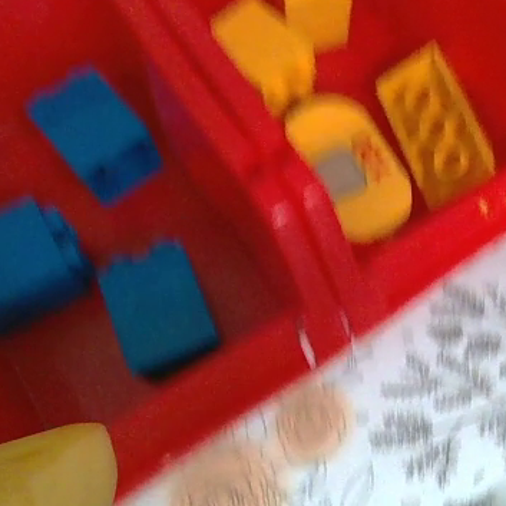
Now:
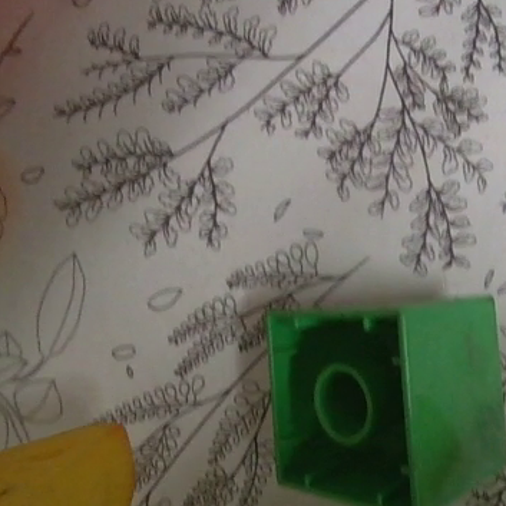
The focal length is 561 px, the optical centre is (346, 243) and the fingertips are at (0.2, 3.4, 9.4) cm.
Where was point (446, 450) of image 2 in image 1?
out of view
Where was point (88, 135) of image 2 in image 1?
[394, 408]
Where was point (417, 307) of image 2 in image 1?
out of view
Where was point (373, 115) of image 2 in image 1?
out of view
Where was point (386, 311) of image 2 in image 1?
out of view
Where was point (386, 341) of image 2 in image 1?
out of view
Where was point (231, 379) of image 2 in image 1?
out of view
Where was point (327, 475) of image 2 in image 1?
out of view
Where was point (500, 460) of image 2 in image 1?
out of view
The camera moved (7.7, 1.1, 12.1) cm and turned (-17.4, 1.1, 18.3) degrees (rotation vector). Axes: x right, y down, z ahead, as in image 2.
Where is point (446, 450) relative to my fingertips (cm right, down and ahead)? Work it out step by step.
Match in image 1: out of view, so can't triangulate
Estimated depth ≈ 8.7 cm
Right of the camera = (x - centre x) × depth / focal length = (446 - 346) × 8.7 / 561 = 1.6 cm
Down from the camera = (y - centre y) × depth / focal length = (450 - 243) × 8.7 / 561 = 3.2 cm
From the fingertips = (right, down, depth) - fingertips = (1.6, 3.2, 8.7) - (0.2, 3.4, 9.4) = (1.4, -0.2, -0.7) cm
Between the fingers? yes
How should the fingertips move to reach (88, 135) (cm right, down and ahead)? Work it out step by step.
Match in image 1: (394, 408)
Lens distortion: small
Without the rotation = (394, 408) rotated by (17.4, -1.1, -18.3) degrees = (403, 215)
Parallax in x = 403 - 88 = 315 px
Pixels from centre = 403 - 346 = 57 px
Depth = (focal length × move right - pixels from centre × move ahead) / parallax = (561 × 7.7 - 57 × 12.1) / 315 = (4319.7 - 689.7) / 315 = 3630 / 315 = 11.5 cm
Right of the camera = (x - centre x) × depth / focal length = (88 - 346) × 11.5 / 561 = -5.3 cm
Down from the camera = (y - centre y) × depth / focal length = (135 - 243) × 11.5 / 561 = -2.2 cm
From the fingertips = (right, down, depth) - fingertips = (-5.3, -2.2, 11.5) - (0.2, 3.4, 9.4) = (-5.5, -5.6, 2.1) cm
Between the fingers? no
